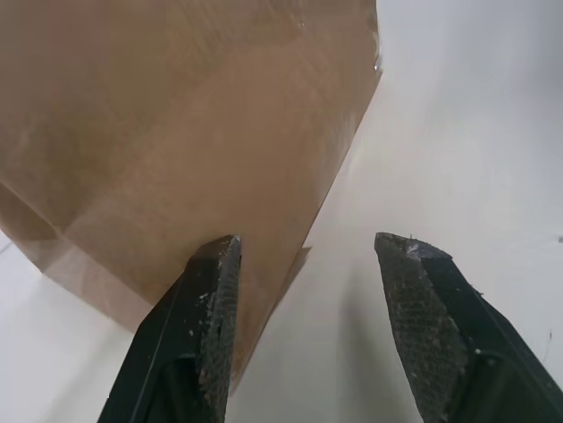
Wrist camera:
(1) Which of the spot at pixel (457, 320) and the spot at pixel (244, 230) is at the greater distance from the camera?
Options: the spot at pixel (457, 320) | the spot at pixel (244, 230)
Solution: the spot at pixel (244, 230)
(2) The spot at pixel (197, 71) to the spot at pixel (457, 320), how far?
Options: 41 mm | 87 mm | 184 mm
Solution: 87 mm
(3) From the spot at pixel (244, 230), how far is the spot at pixel (422, 329)?
Options: 27 mm | 89 mm | 60 mm | 40 mm
Solution: 60 mm
(4) Tell me the distance between the camera and the spot at pixel (271, 262).
Options: 54 mm | 129 mm | 84 mm
Solution: 129 mm
(5) I want to know how far the spot at pixel (289, 189) is from the camera.
Options: 53 mm | 34 mm | 131 mm | 84 mm
Solution: 131 mm
